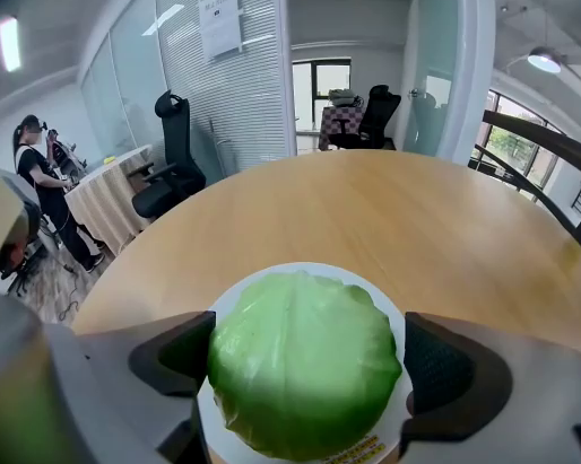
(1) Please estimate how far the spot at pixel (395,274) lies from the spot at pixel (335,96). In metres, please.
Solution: It comes to 2.750 m.
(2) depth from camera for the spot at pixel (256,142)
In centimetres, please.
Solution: I'd estimate 114.9 cm.
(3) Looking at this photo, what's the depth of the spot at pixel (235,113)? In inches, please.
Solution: Maybe 41.3 in.
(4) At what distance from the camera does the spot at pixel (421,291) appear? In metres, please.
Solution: Estimated at 0.117 m.
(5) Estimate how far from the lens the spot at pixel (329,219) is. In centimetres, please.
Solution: It's about 20.5 cm away.
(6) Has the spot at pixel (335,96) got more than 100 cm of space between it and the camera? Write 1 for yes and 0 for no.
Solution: 1
